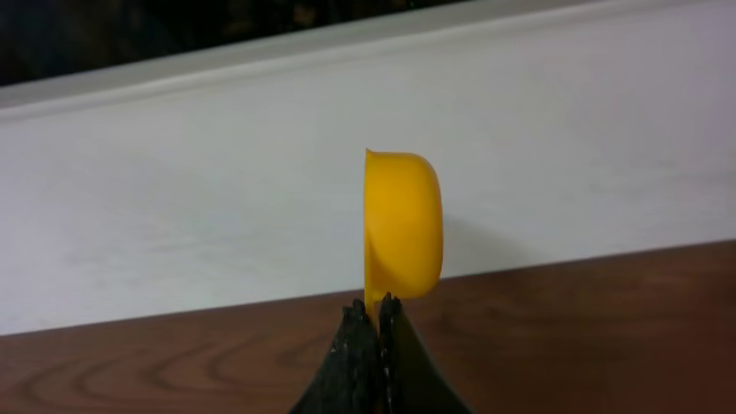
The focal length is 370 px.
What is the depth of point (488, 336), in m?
0.51
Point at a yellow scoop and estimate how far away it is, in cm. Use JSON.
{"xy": [403, 208], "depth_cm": 10.3}
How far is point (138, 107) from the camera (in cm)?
41.0
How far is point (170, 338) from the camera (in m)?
0.57
